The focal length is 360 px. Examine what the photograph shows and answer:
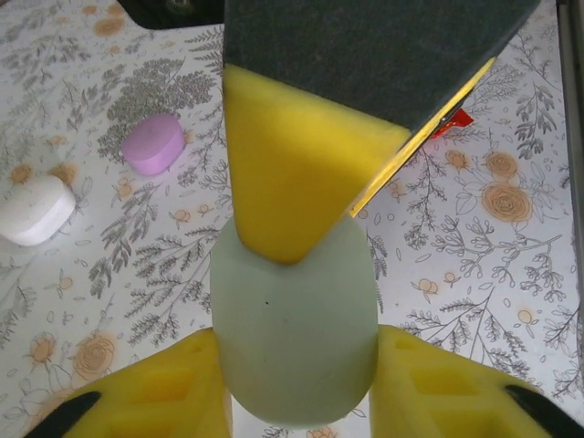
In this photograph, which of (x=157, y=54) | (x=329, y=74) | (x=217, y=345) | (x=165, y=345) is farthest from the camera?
(x=157, y=54)

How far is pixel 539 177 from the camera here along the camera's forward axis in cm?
30.7

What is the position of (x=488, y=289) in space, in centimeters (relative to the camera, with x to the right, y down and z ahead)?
(14.1, 5.1, 25.7)

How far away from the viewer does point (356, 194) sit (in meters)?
0.062

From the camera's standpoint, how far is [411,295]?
0.843 ft

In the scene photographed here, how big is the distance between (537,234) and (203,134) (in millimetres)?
305

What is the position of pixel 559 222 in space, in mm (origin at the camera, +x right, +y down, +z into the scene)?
(214, 2, 284)

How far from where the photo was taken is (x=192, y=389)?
0.064 metres

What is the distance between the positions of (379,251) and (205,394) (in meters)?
0.228

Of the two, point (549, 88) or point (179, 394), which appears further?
point (549, 88)

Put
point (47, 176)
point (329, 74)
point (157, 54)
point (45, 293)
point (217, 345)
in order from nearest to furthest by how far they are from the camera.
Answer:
point (329, 74) → point (217, 345) → point (45, 293) → point (47, 176) → point (157, 54)

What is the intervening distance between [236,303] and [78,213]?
283 mm

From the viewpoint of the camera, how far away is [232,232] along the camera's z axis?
0.087 metres

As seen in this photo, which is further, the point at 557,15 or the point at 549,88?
the point at 557,15

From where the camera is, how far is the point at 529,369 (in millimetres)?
229

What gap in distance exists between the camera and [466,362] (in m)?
0.070

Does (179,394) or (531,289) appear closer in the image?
(179,394)

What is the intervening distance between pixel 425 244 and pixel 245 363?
0.225 metres

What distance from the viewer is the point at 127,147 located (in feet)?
1.001

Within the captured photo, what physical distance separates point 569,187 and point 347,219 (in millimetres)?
310

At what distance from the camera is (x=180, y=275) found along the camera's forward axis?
10.67 inches

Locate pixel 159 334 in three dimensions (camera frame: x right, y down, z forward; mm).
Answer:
(-95, 81, 248)

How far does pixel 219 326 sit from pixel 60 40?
0.508 meters
